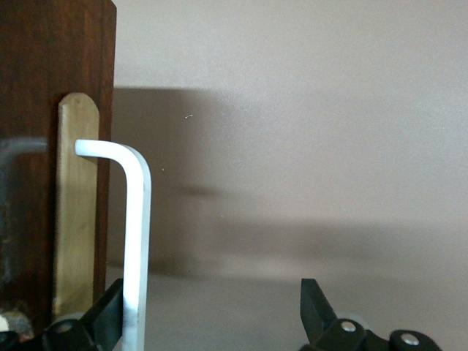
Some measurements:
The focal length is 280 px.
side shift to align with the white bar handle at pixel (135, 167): 3.4 cm left
